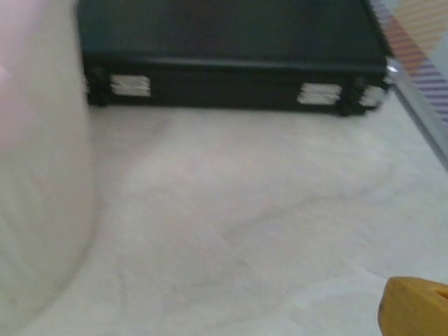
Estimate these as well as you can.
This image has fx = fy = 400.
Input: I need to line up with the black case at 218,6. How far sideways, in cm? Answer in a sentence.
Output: The left-right offset of the black case at 218,6 with respect to the end effector is 4.1 centimetres to the right.
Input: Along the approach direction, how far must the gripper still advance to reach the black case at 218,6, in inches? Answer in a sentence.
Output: Counting only the direction the gripper points, the black case at 218,6 is ahead of the jaw tips by 13.4 inches.
